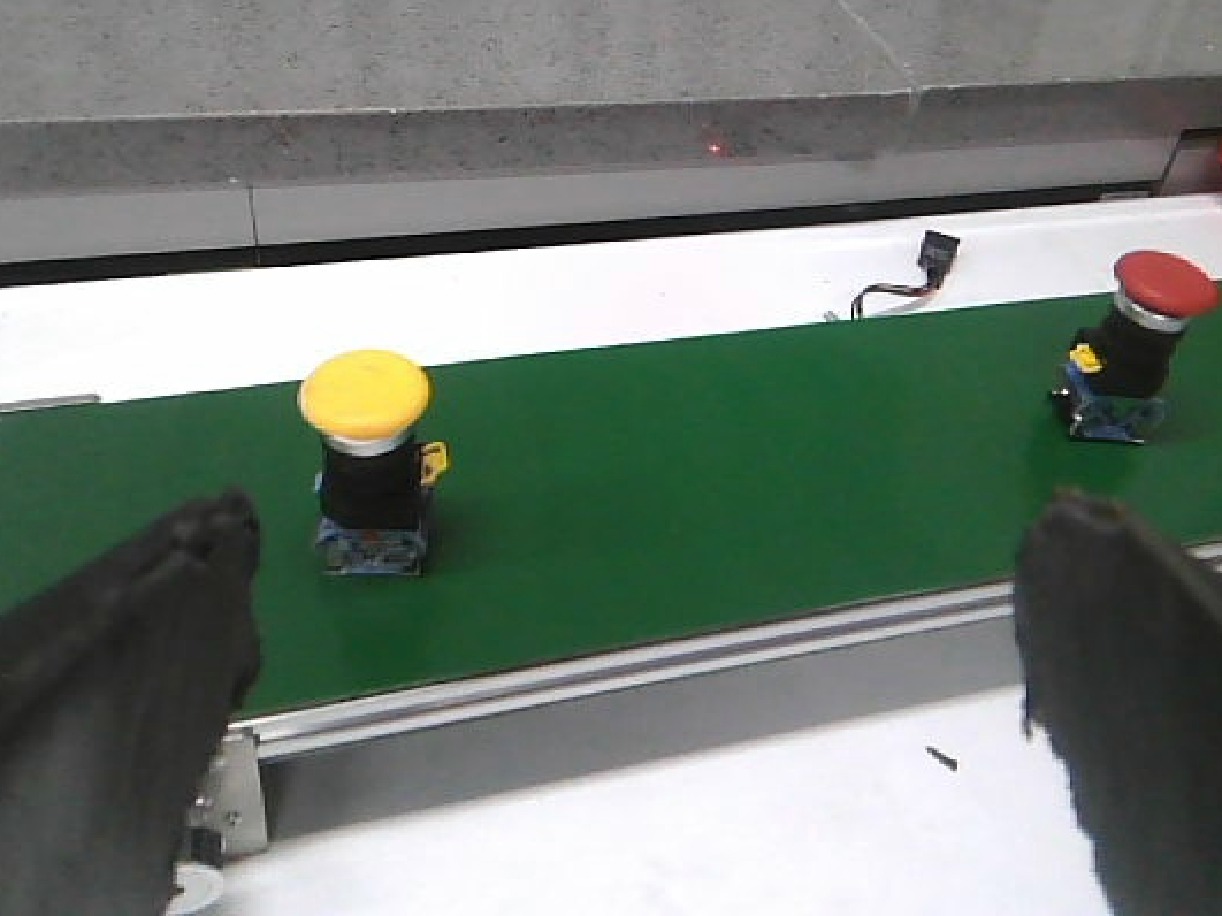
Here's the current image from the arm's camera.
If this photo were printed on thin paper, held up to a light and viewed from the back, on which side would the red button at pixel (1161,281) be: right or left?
left
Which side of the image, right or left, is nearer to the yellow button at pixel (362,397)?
left
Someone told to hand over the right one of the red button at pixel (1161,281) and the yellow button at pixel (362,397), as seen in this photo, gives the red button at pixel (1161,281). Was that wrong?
no
